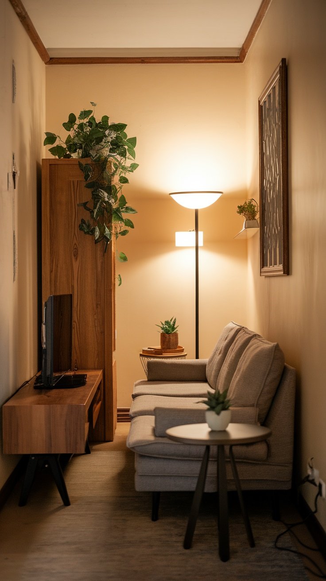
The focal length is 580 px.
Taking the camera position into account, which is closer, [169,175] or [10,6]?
[10,6]

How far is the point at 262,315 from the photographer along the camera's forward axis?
14.7 feet

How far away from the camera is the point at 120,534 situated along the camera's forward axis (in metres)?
2.90

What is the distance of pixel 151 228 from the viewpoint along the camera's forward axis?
17.5 feet

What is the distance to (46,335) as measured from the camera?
3506 millimetres

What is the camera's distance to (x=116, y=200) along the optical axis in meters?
4.74

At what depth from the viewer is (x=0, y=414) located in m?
3.37

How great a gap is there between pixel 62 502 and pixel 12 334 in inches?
42.3

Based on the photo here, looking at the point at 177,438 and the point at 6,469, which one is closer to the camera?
the point at 177,438

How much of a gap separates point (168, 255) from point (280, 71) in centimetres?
217

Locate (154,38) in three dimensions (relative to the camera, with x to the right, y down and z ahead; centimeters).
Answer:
(-7, -215, 492)

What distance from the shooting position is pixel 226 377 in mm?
3693

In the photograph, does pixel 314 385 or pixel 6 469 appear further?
pixel 6 469

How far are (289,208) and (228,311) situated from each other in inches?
79.9

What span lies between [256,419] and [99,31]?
346cm

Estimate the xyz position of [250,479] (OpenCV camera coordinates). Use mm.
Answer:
(455, 985, 2998)

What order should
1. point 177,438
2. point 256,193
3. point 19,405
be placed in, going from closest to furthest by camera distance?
point 177,438 → point 19,405 → point 256,193

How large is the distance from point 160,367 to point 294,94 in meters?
2.31

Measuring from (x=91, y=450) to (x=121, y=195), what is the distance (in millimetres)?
2164

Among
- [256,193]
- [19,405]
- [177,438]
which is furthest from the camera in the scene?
[256,193]

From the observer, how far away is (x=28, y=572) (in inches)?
99.3

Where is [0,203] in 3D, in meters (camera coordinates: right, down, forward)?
(-0.96, -0.51, 3.39)

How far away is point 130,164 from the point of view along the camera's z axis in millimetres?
5285
